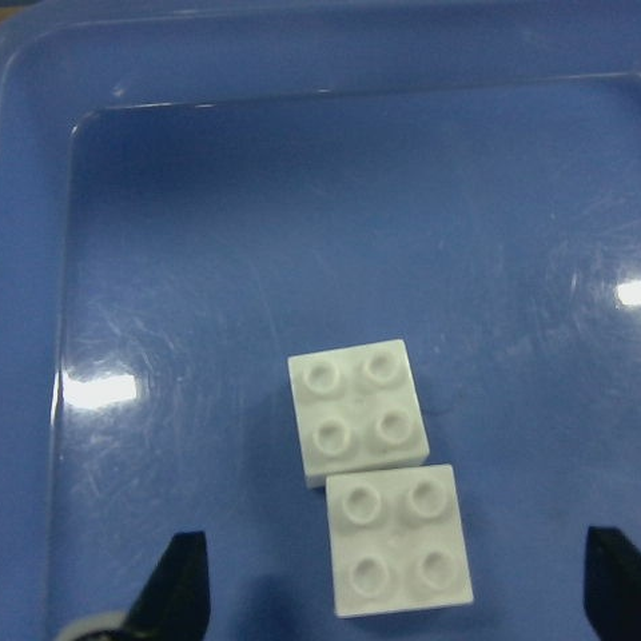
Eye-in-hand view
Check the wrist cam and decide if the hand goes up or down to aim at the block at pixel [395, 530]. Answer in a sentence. To be aimed dead at the block at pixel [395, 530], I should move in my camera view up.
